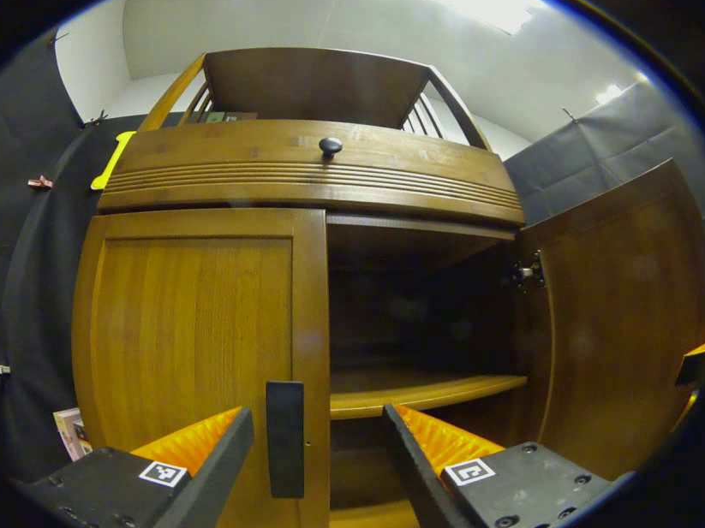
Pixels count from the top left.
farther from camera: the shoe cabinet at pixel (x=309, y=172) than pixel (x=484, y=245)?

no

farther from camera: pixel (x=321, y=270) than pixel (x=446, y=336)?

no

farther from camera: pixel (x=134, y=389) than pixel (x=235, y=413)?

yes

